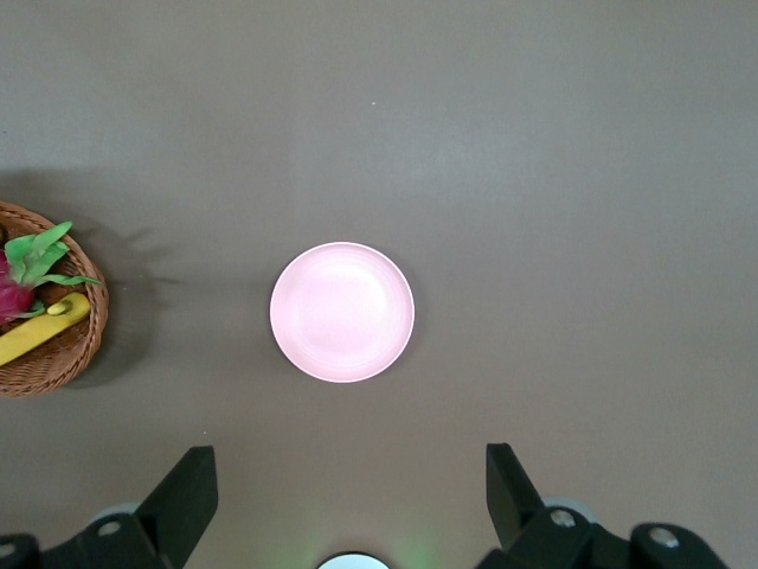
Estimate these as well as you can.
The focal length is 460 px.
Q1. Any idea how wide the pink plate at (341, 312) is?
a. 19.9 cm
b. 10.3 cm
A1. a. 19.9 cm

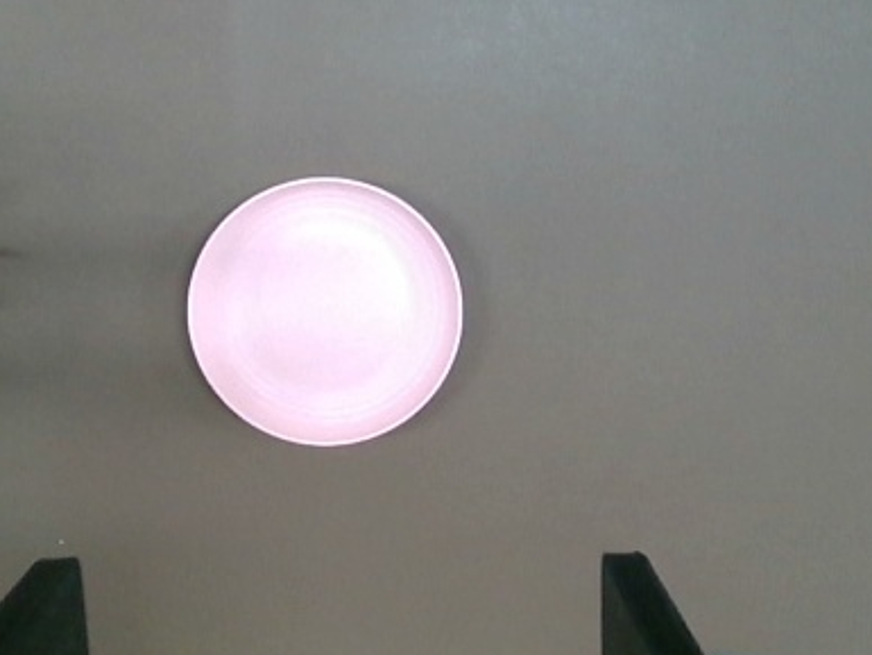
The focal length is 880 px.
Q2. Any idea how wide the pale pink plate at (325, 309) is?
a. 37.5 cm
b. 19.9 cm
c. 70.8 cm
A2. b. 19.9 cm

